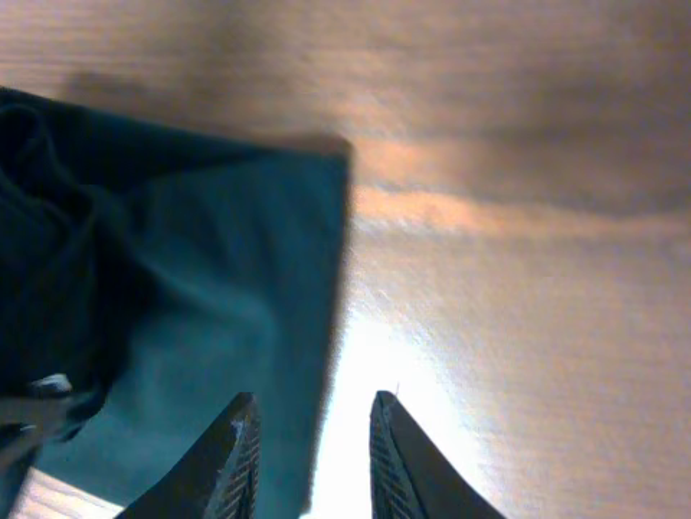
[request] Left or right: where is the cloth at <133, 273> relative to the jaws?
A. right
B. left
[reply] B
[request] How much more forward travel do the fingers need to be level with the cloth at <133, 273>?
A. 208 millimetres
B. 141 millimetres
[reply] B
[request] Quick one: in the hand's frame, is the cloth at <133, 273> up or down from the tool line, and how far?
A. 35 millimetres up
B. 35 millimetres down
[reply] B
